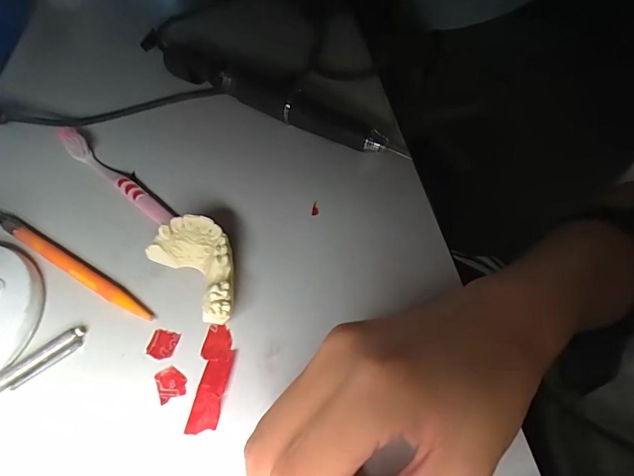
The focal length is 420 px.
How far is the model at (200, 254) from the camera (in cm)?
24.0
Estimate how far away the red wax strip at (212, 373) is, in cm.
22.2
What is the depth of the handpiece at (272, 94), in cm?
31.4
